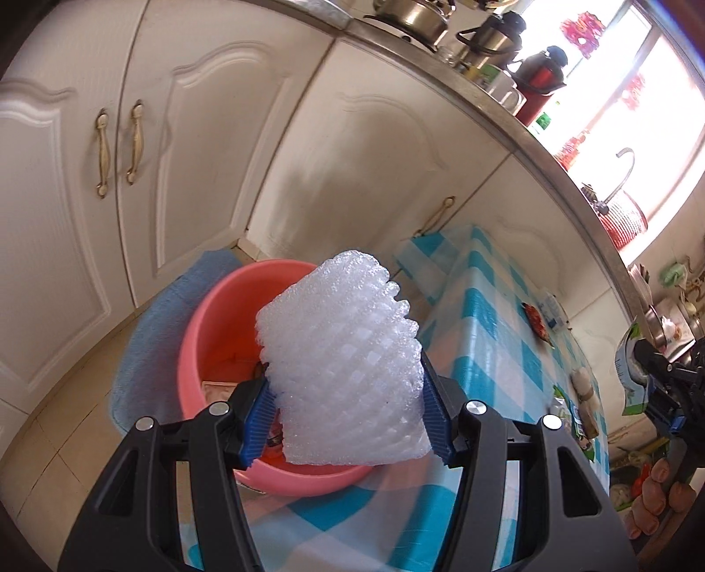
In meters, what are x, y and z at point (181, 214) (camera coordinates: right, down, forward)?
(-0.335, -0.149, 0.454)

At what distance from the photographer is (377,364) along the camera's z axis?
0.092m

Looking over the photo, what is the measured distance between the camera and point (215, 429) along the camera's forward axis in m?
0.063

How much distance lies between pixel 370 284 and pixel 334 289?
14mm

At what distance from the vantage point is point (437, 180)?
0.488 m

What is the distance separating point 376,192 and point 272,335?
51.4cm

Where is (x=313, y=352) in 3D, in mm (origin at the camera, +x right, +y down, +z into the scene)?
(-13, 23, 96)

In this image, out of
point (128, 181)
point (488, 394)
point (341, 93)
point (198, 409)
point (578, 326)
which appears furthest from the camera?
point (578, 326)

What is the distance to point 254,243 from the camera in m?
0.795

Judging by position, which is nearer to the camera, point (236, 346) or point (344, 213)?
point (236, 346)

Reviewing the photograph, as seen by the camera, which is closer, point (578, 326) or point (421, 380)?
point (421, 380)

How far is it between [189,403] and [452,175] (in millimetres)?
538

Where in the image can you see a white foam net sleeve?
(348, 365)

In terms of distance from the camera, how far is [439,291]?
53.2 cm

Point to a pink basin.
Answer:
(220,352)

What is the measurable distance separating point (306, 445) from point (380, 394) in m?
0.040

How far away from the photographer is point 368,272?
10.8 cm

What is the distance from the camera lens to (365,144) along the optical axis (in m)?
0.504

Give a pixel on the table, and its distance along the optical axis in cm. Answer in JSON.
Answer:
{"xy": [498, 335], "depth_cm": 26.0}

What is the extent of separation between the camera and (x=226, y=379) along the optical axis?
14.56 inches
